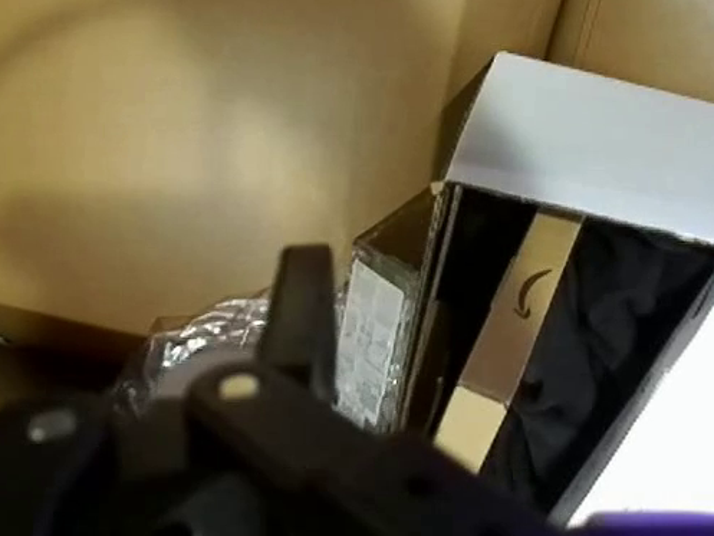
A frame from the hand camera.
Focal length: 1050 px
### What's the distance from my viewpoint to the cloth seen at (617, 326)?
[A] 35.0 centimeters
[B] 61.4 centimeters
B

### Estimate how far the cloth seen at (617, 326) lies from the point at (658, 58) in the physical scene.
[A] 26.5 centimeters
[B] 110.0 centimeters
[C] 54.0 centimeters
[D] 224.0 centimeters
A

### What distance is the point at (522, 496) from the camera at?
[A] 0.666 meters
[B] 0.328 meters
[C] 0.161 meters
A

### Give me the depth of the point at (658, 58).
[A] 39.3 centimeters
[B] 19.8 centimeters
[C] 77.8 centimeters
C

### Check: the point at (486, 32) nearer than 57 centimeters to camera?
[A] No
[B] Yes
A

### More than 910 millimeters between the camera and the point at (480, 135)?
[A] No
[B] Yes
A

